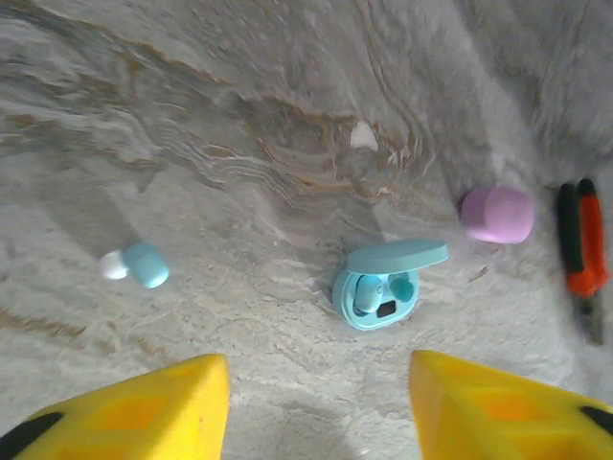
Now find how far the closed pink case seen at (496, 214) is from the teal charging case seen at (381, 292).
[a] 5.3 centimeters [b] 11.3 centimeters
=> [b]
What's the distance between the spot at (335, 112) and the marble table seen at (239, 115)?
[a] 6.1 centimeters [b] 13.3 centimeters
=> [a]
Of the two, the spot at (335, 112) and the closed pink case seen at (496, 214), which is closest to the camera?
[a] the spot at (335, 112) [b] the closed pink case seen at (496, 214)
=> [a]
